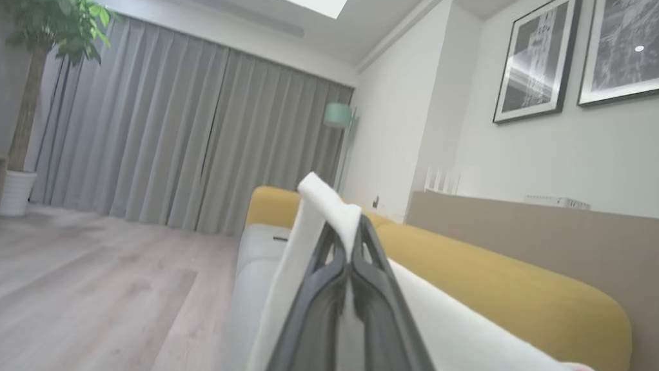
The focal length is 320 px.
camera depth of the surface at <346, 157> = 362 cm
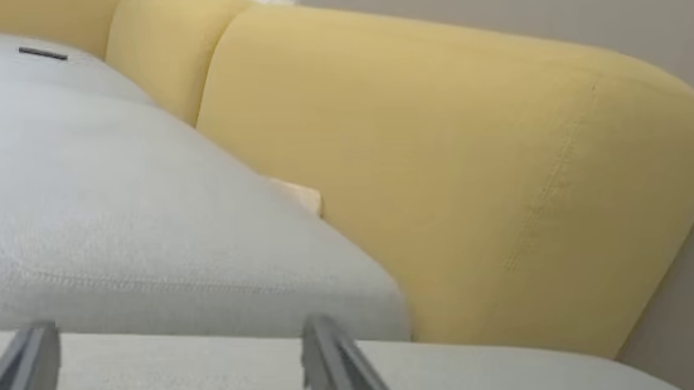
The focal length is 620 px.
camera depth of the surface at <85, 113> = 116 cm
